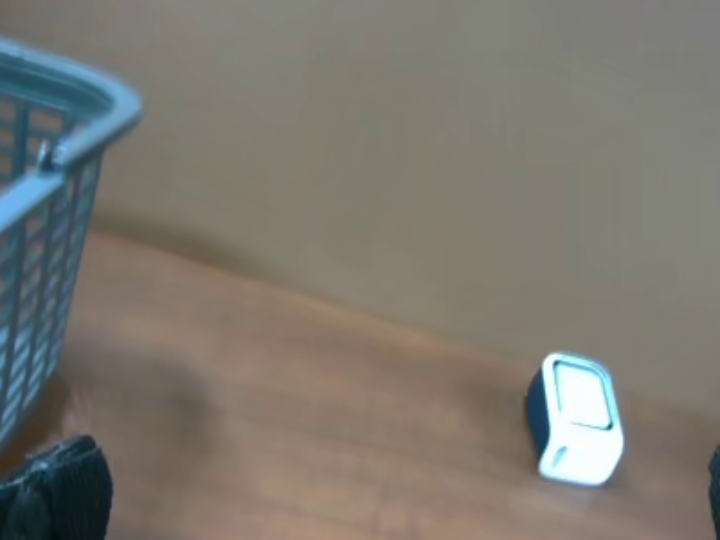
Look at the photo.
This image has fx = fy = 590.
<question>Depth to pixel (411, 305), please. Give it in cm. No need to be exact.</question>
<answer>79 centimeters.</answer>
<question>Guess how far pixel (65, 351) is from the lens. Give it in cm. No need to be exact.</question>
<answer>60 centimeters.</answer>
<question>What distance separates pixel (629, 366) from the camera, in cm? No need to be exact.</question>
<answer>79 centimeters.</answer>
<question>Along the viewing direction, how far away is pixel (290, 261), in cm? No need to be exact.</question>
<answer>78 centimeters.</answer>
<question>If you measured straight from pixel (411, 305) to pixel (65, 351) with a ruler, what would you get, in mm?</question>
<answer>405 millimeters.</answer>
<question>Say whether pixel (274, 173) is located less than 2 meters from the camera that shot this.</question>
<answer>Yes.</answer>
